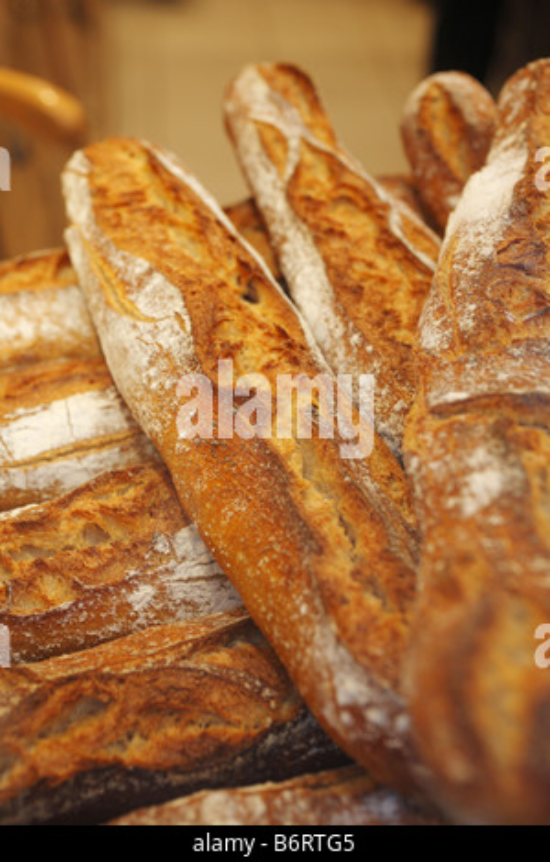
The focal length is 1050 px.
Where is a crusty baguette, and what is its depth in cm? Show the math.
Pixel: (252, 486)
Edge pixels: (98, 145), (411, 784)
Size in the image = √((411 - 98)² + (784 - 145)²) = 712 px
Physical size ≈ 34.0 cm
Depth = focal length × physical size / size in the image = 1050 × 34.0 / 712 = 50.1 cm
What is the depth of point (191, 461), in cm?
51.6
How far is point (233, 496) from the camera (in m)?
0.500
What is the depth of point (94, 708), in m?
0.468
